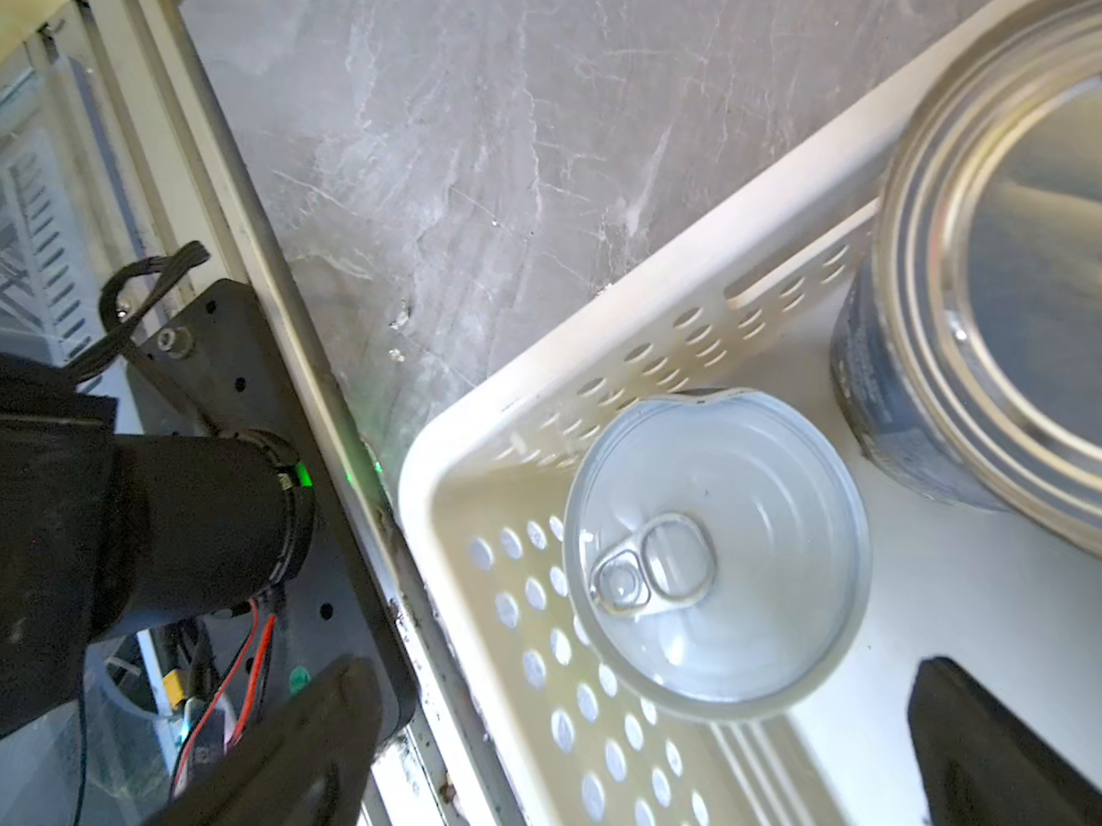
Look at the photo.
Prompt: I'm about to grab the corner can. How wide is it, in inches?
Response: 2.9 in

